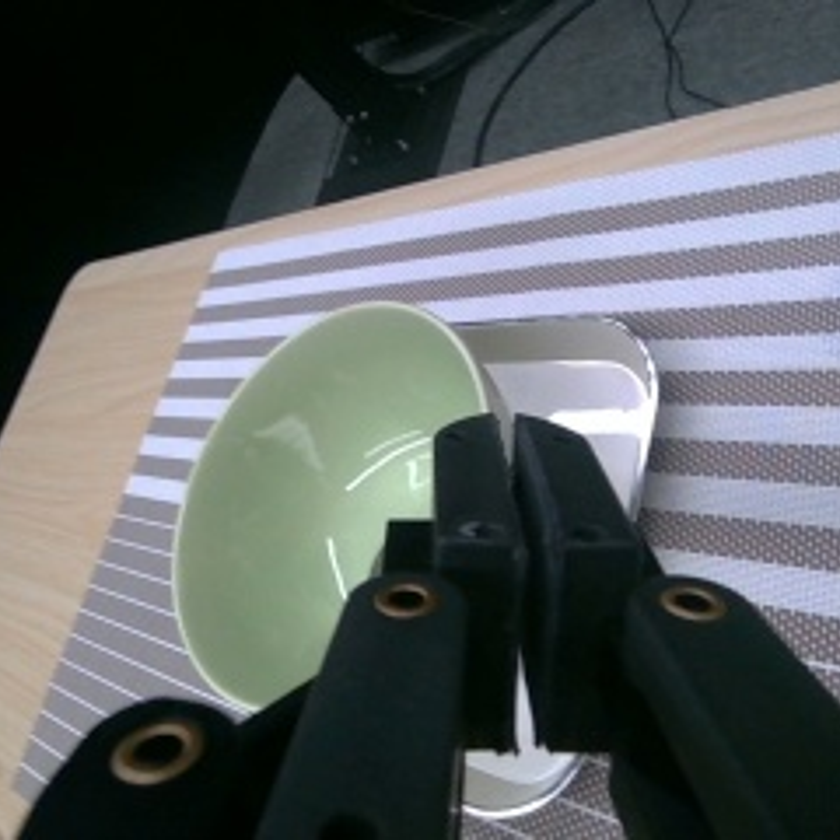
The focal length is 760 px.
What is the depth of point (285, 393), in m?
0.26
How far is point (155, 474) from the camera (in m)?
0.40
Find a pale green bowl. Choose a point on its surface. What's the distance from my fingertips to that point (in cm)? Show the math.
Where the fingertips would meet: at (486, 464), depth ≈ 11.2 cm
Pale green bowl: at (309, 470), depth ≈ 27.1 cm
Ahead = object depth − fingertip depth = 27.1 − 11.2 = 15.9 cm
Right of the fingertips ≈ -5.0 cm
Down from the fingertips ≈ 1.2 cm
Distance = √(ahead² + right² + down²) = √(15.9² + (-5.0)² + 1.2²) = 16.7 cm
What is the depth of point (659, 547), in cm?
22.1
